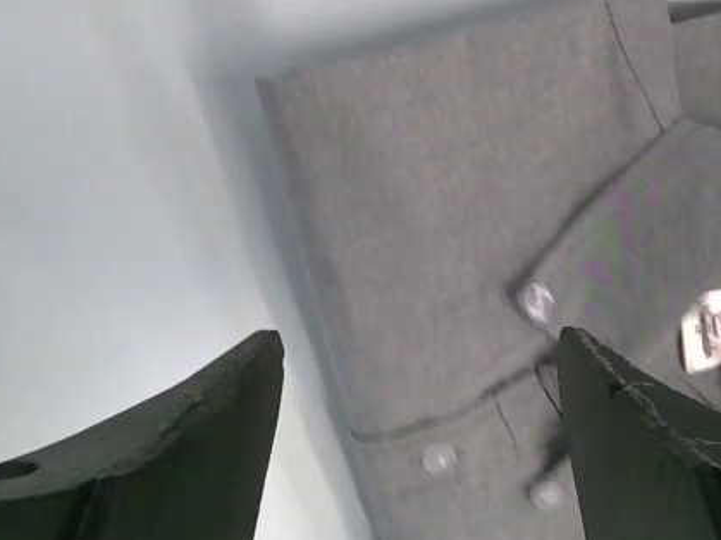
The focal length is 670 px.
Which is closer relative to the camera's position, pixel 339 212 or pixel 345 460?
pixel 339 212

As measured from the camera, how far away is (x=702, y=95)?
257 millimetres

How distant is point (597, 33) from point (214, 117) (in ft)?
0.451

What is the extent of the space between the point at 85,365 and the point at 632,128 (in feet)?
0.690

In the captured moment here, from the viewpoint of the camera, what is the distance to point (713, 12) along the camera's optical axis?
268mm

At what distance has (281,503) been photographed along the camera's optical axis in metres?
0.263

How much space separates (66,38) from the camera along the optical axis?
20.6 cm

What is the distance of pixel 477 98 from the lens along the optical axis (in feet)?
0.727

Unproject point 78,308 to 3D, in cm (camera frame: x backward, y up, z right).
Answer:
(-22.5, -1.2, -9.0)

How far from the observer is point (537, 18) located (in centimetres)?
22.6

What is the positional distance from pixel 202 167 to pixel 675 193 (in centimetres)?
17.0

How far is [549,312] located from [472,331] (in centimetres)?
2.9

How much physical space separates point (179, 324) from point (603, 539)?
16.2 cm

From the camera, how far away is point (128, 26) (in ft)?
0.689

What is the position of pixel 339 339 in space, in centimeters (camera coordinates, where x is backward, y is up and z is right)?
(-22.8, -2.3, -0.7)

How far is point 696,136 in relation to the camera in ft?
0.815

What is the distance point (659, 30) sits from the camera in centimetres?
24.4

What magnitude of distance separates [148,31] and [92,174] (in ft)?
0.154

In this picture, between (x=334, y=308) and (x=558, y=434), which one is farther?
(x=558, y=434)

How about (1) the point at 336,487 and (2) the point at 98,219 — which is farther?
(1) the point at 336,487

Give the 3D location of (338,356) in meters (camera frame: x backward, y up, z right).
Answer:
(-0.231, -0.029, -0.007)
